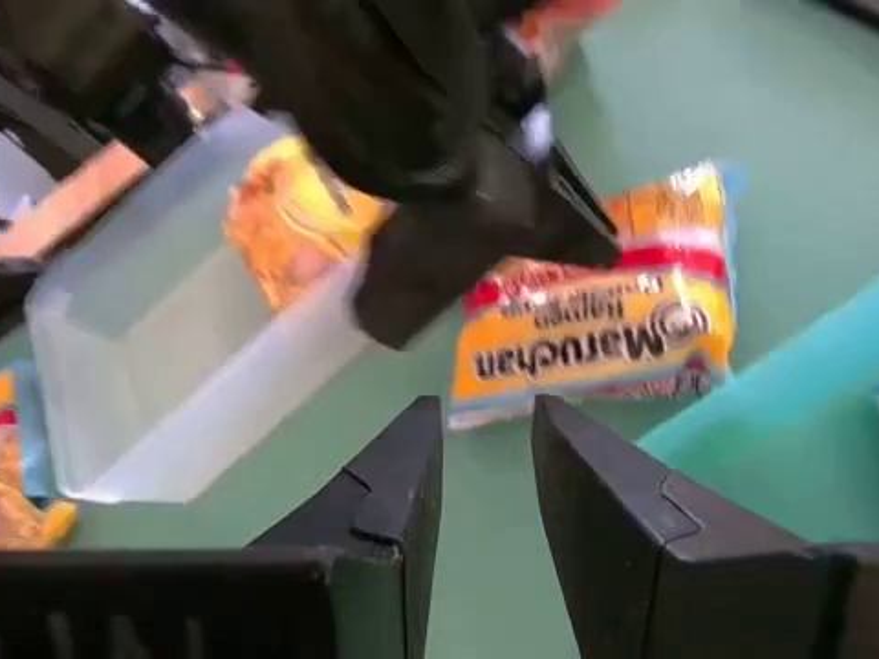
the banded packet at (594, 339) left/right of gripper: right
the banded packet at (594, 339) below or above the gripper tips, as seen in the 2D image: above
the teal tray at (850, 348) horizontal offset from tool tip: right by 0.13 m
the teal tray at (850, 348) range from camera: 0.21 m
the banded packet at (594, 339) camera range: 0.25 m
